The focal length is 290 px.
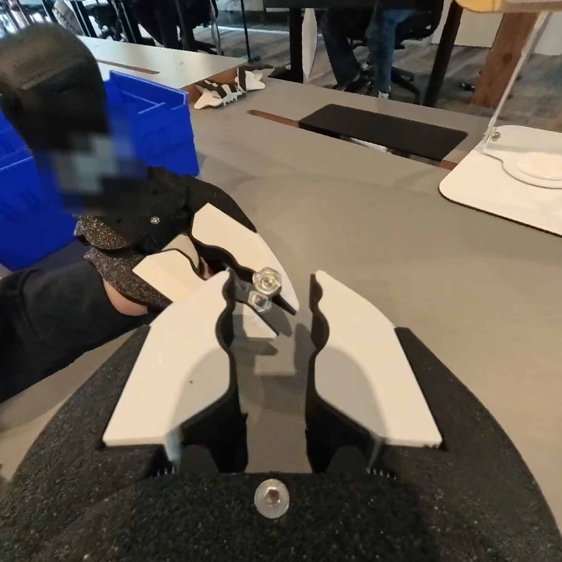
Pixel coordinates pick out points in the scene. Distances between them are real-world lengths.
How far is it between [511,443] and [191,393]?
7.1 centimetres

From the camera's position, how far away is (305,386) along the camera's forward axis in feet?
0.701

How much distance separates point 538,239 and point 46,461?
0.396 meters

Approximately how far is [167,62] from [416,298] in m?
0.880

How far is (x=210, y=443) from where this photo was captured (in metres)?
0.068

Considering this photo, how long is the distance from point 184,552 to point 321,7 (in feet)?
7.102

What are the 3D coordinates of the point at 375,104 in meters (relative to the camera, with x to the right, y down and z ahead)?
(0.170, -0.318, 0.559)

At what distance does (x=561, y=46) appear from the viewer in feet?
8.560

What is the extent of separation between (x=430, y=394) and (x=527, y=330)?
0.227m

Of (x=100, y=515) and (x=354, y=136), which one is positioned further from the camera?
(x=354, y=136)

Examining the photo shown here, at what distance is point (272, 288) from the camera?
14.2cm

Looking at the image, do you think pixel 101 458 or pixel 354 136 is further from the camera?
pixel 354 136

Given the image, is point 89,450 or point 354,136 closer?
point 89,450

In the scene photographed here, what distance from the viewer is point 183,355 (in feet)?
0.261

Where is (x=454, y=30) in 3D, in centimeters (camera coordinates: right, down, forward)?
(86.9, -124.3, 157.7)

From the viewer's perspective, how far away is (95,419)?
62 mm

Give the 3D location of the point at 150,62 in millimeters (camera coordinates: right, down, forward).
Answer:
(-347, -572, 799)

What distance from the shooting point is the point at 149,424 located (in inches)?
2.40

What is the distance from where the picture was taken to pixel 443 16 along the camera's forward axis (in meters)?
2.959

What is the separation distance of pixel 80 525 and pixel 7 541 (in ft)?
0.043

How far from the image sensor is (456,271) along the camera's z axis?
0.916 feet
